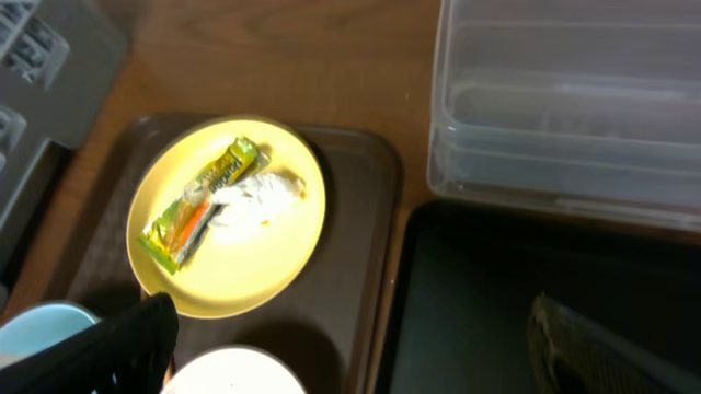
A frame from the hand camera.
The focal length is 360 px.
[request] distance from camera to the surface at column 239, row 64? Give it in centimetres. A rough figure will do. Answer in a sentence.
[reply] The distance from the camera to the surface at column 239, row 64 is 41 centimeters.
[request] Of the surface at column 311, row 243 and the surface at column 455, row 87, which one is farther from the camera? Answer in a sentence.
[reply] Seen from the camera, of the surface at column 455, row 87 and the surface at column 311, row 243 the further one is the surface at column 455, row 87.
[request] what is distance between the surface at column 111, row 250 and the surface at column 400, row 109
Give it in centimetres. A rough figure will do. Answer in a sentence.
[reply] The straight-line distance between the surface at column 111, row 250 and the surface at column 400, row 109 is 31 centimeters.
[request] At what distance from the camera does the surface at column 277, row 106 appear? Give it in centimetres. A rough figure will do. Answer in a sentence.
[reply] The image puts the surface at column 277, row 106 at a depth of 38 centimeters.
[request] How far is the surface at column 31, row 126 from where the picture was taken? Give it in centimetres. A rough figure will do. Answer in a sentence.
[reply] The surface at column 31, row 126 appears at a camera distance of 34 centimeters.
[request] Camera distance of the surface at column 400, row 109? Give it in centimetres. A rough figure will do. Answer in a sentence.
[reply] Seen from the camera, the surface at column 400, row 109 lies at a depth of 35 centimeters.
